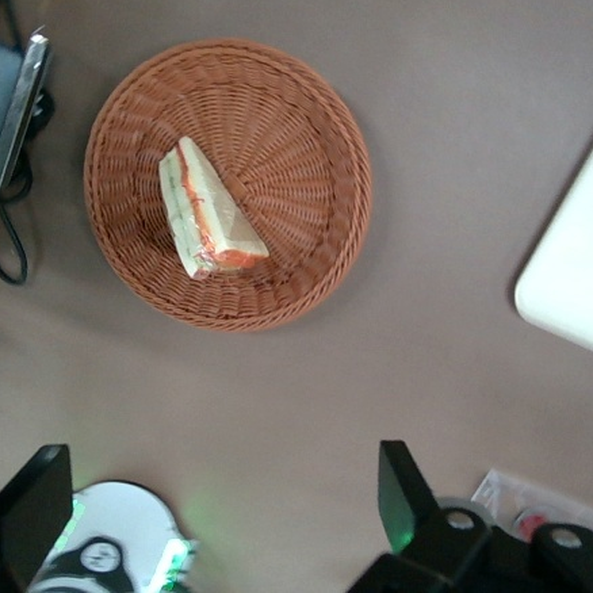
### Is the 410 millimetres opening of the gripper wide enough for the basket @ (294, 119)? Yes or no?
Yes.

### If the robot picked up the sandwich, which horizontal direction would it need to carry it to reach the basket @ (294, 119)?
Right.

### The basket @ (294, 119) is the goal: which vertical direction on screen gets the sandwich there?
Up.

